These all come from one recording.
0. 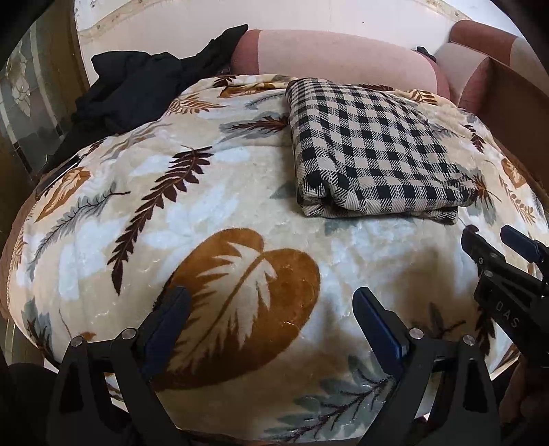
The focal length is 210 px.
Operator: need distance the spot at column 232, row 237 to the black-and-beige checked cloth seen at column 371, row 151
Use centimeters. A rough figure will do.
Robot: Approx. 17 cm
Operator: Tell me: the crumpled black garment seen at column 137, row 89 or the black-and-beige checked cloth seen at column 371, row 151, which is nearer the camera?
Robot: The black-and-beige checked cloth
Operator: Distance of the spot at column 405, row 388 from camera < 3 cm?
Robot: No
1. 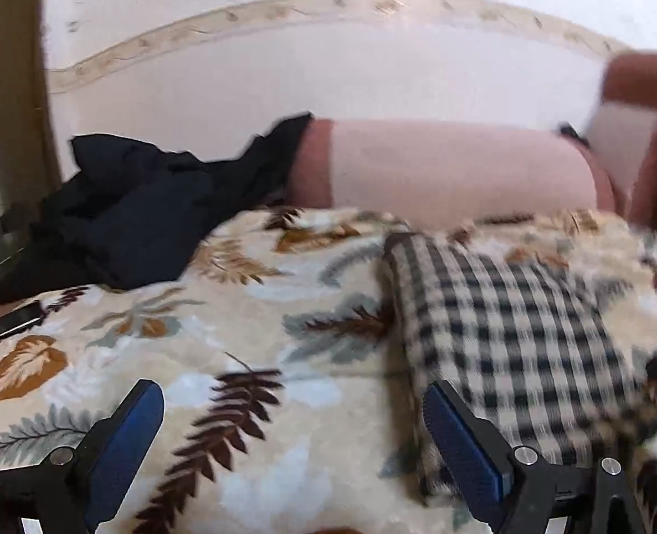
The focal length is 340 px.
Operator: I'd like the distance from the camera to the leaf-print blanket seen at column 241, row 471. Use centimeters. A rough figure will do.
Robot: Approx. 21 cm
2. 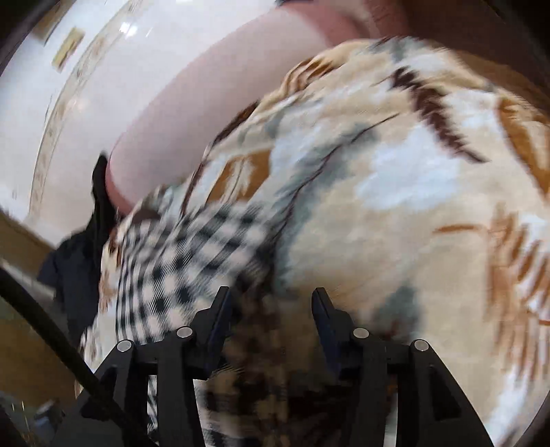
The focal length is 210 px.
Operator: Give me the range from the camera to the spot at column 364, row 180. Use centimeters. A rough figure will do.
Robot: Approx. 17 cm
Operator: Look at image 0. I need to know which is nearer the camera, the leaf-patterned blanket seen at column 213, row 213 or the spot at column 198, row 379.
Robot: The spot at column 198, row 379
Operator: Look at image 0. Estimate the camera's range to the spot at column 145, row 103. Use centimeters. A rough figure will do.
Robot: Approx. 37 cm
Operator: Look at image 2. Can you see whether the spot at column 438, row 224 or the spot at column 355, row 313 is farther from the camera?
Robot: The spot at column 355, row 313
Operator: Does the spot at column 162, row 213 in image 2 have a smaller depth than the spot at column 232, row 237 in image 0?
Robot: No
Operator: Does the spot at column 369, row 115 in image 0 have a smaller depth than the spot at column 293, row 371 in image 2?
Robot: No
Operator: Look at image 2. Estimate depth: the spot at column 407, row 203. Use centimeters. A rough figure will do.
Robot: Approx. 13 cm
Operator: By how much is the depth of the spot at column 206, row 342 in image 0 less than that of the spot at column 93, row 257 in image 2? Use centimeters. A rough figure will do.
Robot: 35 cm
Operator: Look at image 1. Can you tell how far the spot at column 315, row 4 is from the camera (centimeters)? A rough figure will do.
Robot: Approx. 75 cm
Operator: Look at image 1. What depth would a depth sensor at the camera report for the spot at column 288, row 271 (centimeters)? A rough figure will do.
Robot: Approx. 50 cm
